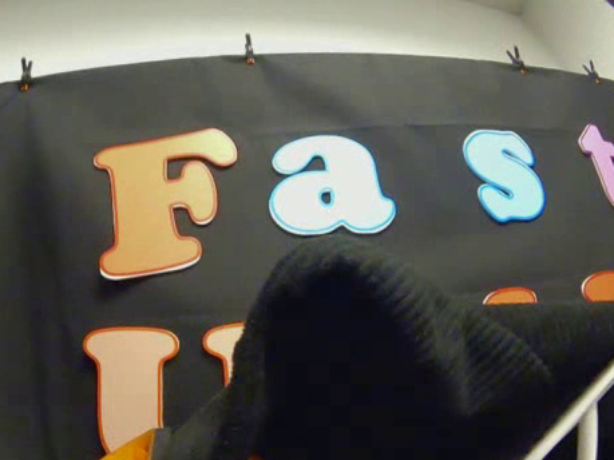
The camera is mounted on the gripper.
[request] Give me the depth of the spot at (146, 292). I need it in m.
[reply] 0.626
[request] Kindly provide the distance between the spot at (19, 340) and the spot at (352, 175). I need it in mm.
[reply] 675
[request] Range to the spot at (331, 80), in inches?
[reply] 36.0
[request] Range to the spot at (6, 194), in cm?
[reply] 68.5
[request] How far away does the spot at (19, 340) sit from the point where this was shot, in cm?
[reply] 57.1
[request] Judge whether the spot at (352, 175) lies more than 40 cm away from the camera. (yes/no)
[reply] yes
